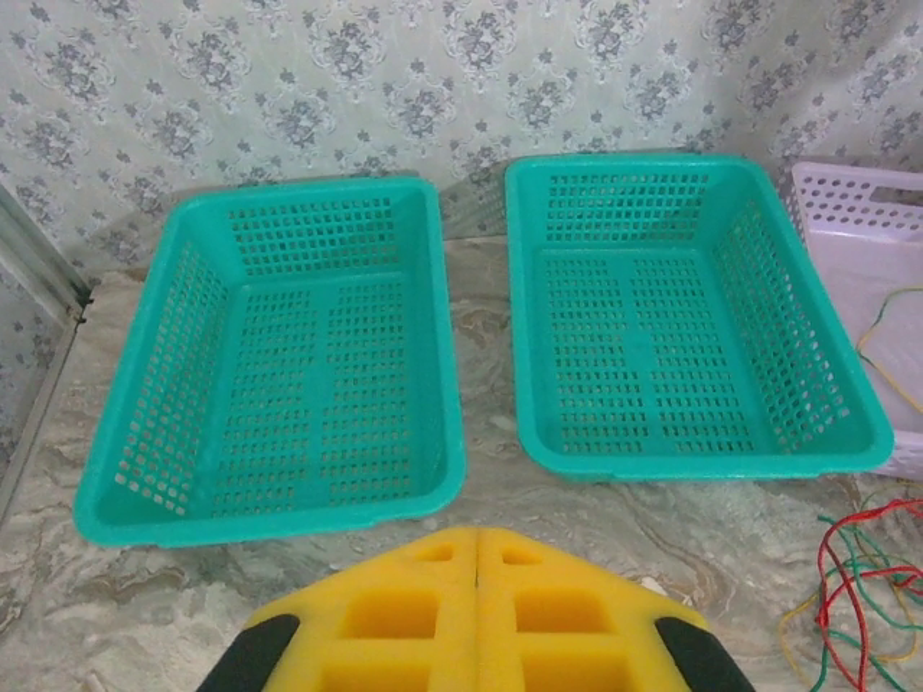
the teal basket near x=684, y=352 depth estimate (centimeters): 56.0
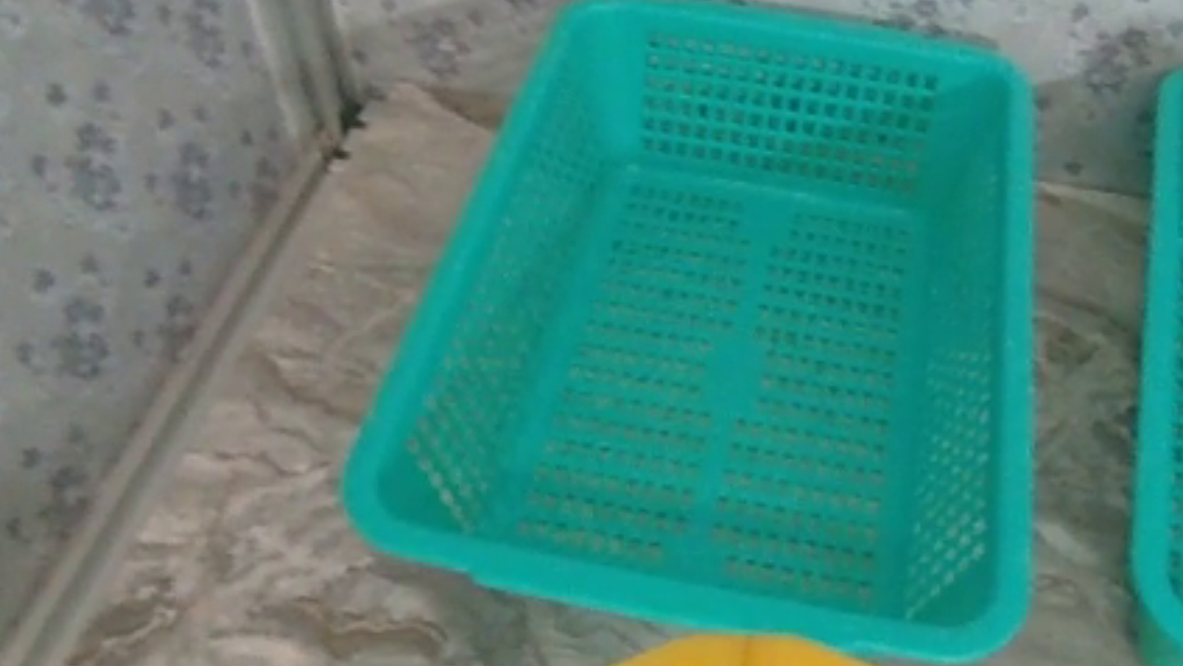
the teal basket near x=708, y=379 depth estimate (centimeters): 57.9
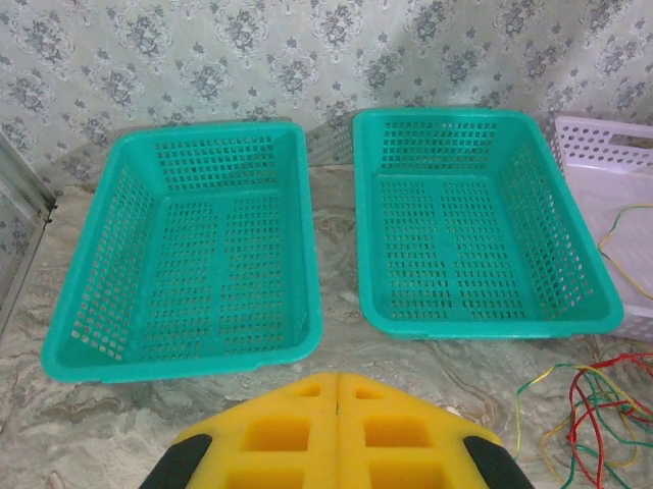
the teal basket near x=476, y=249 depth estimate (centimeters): 56.1
